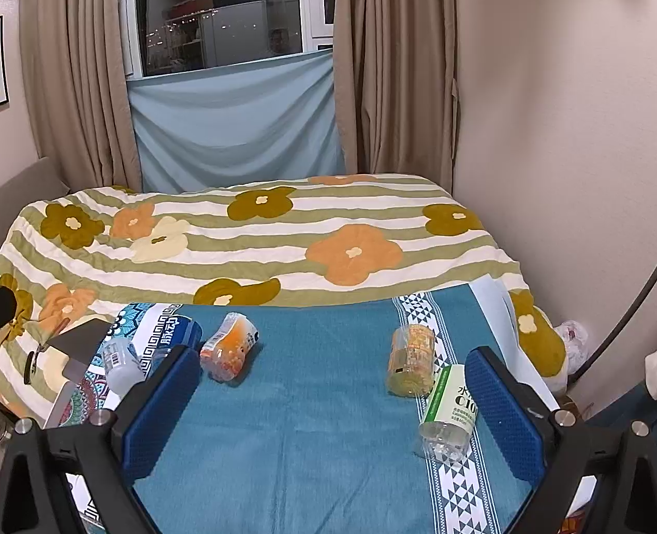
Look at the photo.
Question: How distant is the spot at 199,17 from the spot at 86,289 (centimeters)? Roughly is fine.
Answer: 134 cm

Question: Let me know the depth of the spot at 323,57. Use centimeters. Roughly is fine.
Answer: 128 cm

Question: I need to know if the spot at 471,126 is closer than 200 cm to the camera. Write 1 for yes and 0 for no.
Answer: 1

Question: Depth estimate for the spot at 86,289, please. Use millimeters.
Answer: 852 mm

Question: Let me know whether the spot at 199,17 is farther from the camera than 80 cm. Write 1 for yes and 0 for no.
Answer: 1

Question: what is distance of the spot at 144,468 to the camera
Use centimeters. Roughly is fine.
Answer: 6 cm

